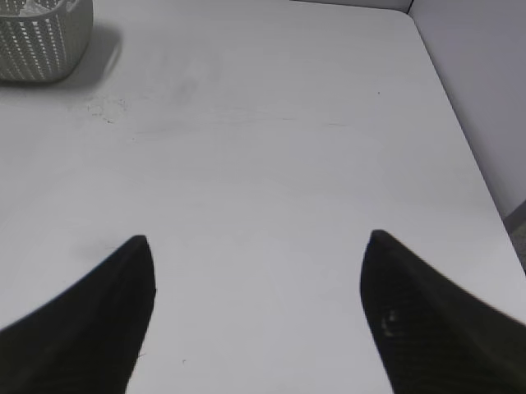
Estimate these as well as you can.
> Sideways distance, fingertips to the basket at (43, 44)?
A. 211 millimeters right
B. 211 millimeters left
B. 211 millimeters left
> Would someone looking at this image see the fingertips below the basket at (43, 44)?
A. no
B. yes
B. yes
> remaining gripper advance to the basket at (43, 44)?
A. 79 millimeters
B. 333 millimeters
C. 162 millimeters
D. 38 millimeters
B. 333 millimeters
